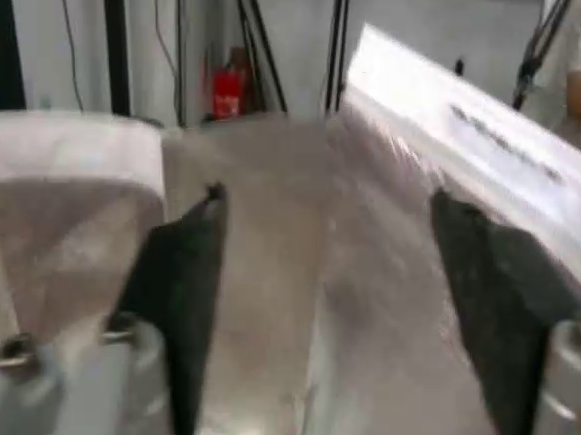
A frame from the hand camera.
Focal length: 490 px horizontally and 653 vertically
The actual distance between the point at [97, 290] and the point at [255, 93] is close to 2.58 metres.
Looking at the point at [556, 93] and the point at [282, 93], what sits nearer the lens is the point at [556, 93].
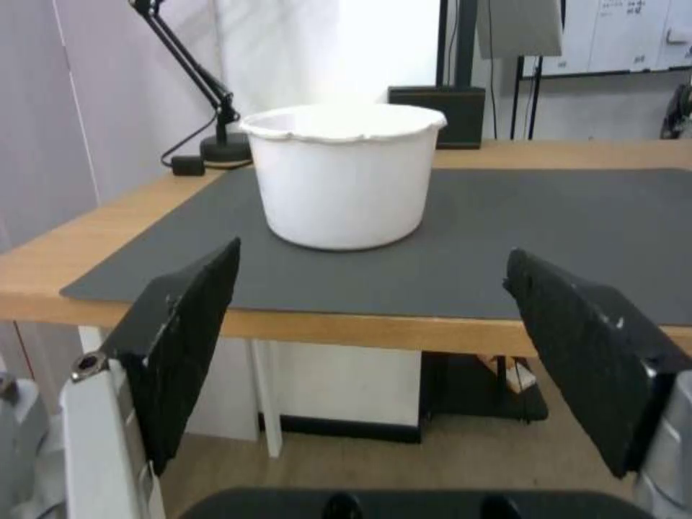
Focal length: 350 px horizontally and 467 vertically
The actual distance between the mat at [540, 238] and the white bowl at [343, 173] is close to 0.23 metres.
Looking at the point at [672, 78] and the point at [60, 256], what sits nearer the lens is the point at [60, 256].
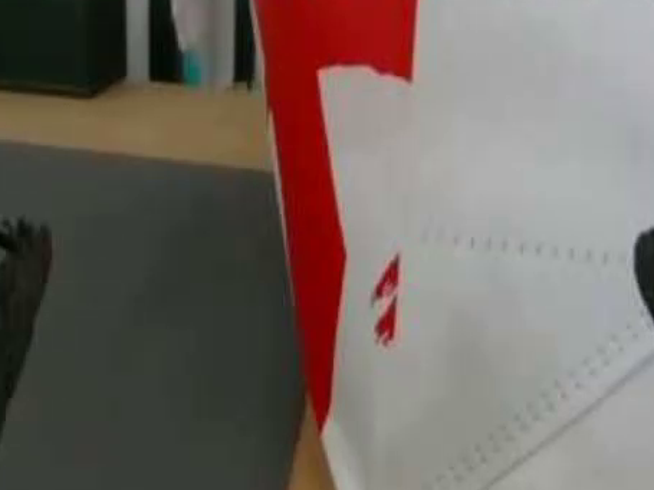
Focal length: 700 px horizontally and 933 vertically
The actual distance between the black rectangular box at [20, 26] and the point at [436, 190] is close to 0.67 metres.
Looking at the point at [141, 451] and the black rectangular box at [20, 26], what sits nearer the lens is the point at [141, 451].
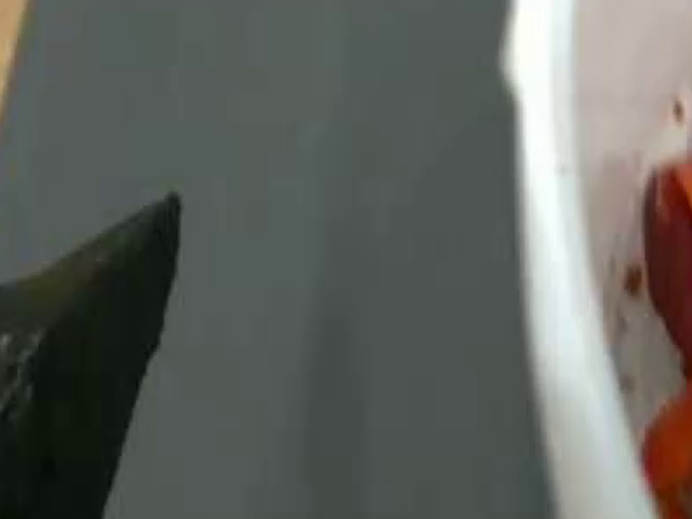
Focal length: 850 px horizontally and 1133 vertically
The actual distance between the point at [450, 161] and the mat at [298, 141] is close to 0.04 metres.
